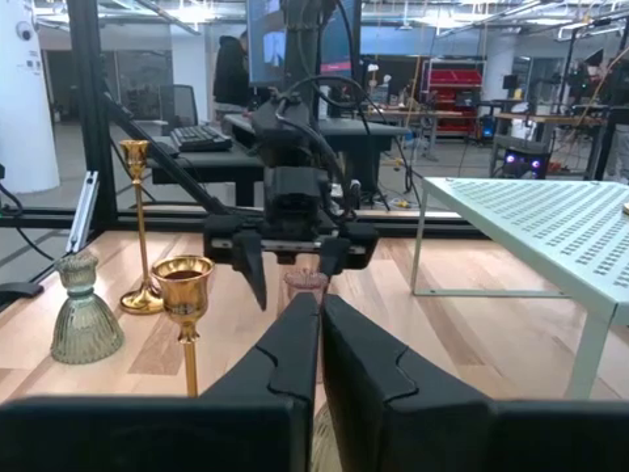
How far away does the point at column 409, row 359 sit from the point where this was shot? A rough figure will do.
around 70 mm
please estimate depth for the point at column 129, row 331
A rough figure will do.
around 436 mm
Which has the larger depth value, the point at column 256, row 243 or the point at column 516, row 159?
the point at column 516, row 159
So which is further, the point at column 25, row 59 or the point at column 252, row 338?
the point at column 25, row 59
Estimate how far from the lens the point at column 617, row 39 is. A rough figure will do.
around 3899 mm
